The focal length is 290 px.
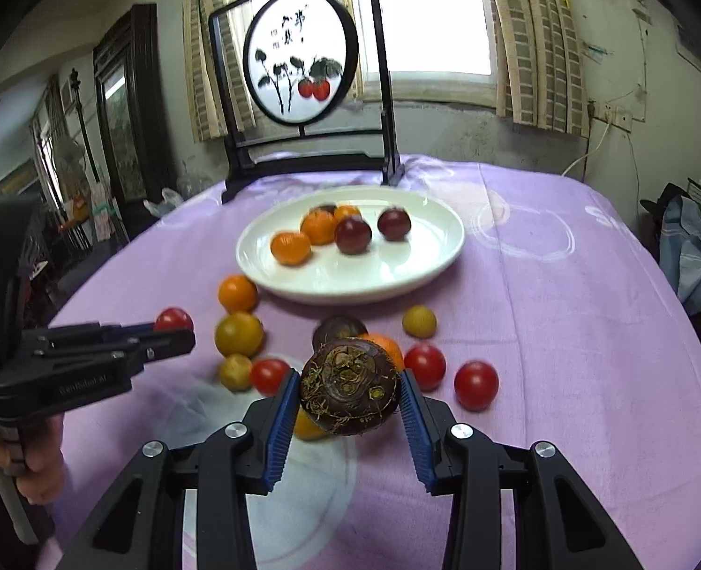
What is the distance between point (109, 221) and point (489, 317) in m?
2.05

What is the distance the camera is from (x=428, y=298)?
10.15 inches

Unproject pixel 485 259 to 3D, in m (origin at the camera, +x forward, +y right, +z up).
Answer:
(0.291, 0.147, 0.029)

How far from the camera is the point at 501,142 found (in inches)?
34.54

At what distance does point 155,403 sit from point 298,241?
211 mm

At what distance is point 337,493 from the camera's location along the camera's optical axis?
13.4 cm

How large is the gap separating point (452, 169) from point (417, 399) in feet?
1.74

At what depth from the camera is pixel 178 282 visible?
0.33m

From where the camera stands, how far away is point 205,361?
8.83 inches

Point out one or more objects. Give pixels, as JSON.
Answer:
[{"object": "dark brown water chestnut", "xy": [350, 386]}]

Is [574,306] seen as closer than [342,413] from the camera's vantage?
No

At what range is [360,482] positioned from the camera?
139mm

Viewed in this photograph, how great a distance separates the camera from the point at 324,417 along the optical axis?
10.1 cm

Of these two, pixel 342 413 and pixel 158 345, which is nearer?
pixel 342 413

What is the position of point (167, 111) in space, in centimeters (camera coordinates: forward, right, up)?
(116.8, -102.2, 99.7)

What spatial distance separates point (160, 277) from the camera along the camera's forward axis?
343mm

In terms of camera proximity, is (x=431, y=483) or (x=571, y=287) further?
(x=571, y=287)

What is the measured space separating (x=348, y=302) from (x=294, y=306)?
2.42 inches
